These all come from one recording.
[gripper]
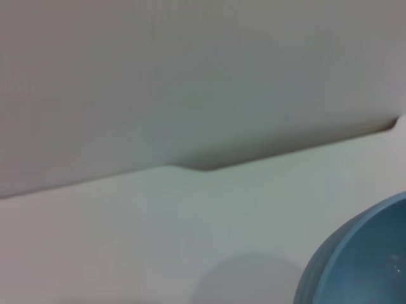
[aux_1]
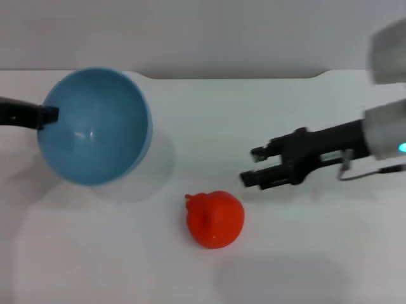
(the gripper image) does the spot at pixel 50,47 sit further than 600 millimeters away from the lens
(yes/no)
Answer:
No
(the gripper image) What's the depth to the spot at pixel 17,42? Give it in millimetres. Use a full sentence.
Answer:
Seen from the camera, the spot at pixel 17,42 lies at a depth of 280 millimeters.
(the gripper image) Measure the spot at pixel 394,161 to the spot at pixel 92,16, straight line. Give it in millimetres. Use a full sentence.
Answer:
The real-world distance between the spot at pixel 394,161 and the spot at pixel 92,16 is approximately 418 millimeters.
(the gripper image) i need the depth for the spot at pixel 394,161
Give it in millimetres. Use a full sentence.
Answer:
The z-distance from the camera to the spot at pixel 394,161 is 511 millimeters.
